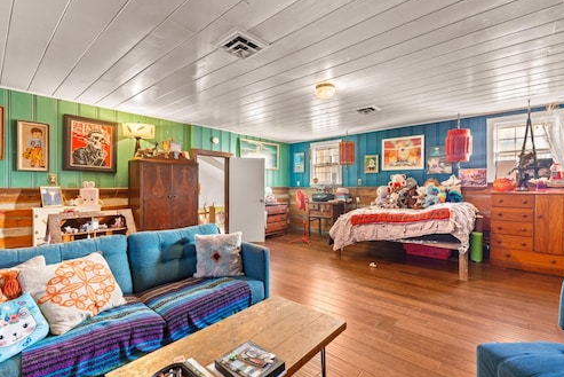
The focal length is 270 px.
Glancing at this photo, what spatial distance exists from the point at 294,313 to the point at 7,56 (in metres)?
3.37

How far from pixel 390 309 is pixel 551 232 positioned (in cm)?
269

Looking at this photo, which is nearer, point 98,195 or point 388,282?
point 388,282

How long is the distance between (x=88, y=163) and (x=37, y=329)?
3.27m

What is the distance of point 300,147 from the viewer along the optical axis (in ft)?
23.5

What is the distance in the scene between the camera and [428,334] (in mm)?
2155

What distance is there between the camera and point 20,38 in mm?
2236

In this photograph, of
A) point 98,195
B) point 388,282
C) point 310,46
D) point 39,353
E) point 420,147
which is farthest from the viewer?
point 420,147

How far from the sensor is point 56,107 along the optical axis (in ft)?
12.3

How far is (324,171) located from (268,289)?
4640mm

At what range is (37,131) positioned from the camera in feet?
11.8

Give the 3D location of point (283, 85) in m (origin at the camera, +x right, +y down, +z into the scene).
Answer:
(0.02, -1.18, 3.22)

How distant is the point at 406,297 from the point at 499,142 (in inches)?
128

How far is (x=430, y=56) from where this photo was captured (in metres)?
2.52

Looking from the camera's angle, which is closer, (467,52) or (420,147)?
(467,52)

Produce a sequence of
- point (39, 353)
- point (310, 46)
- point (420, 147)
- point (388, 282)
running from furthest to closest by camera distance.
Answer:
point (420, 147) > point (388, 282) > point (310, 46) > point (39, 353)

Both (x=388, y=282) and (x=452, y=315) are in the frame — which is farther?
(x=388, y=282)

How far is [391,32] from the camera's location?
6.95 feet

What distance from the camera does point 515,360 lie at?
1130 mm

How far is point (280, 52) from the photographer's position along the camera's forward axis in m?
2.41

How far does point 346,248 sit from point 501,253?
7.91 ft

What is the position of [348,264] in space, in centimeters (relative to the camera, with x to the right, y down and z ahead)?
(104, 120, 418)

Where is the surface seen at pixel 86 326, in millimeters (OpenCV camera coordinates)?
(-1106, 781, 1503)
